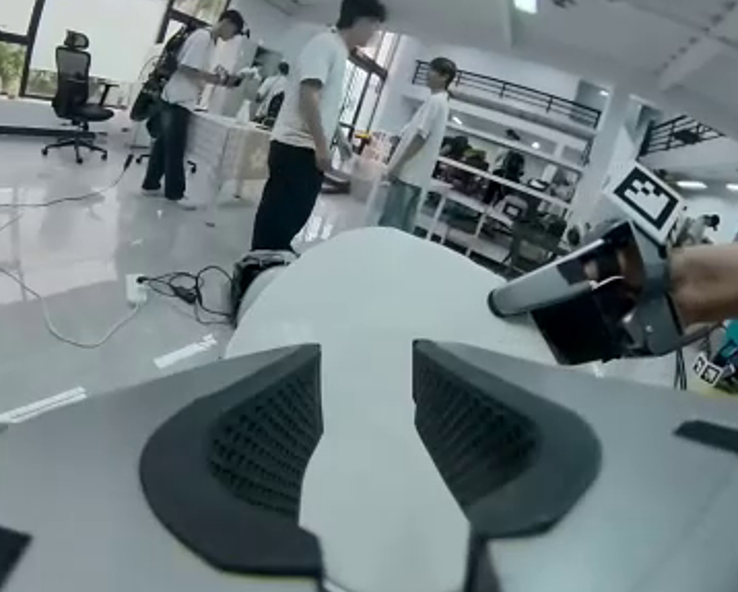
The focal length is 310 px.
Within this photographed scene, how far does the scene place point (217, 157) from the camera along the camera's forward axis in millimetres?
1832

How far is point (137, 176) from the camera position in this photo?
2284 millimetres

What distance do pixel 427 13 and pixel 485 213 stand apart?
277.4cm

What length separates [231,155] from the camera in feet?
6.147

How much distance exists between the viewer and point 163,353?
1.139 m

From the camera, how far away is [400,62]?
14.427 feet

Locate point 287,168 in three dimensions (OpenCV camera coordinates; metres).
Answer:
(-0.400, -0.602, 1.379)

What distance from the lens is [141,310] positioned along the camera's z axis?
4.090ft

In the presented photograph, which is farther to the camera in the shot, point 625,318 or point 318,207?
point 318,207

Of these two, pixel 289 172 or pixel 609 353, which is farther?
pixel 289 172

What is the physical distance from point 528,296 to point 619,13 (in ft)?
11.101

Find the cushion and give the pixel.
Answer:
[374, 302]

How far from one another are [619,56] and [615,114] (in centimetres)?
67.9

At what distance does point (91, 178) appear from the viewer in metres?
1.925

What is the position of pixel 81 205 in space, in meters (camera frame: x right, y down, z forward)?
(-1.967, -0.473, 1.610)

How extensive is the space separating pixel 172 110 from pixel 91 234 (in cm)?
103.0

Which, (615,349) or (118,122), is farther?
(118,122)

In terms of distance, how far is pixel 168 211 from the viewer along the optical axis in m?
2.026
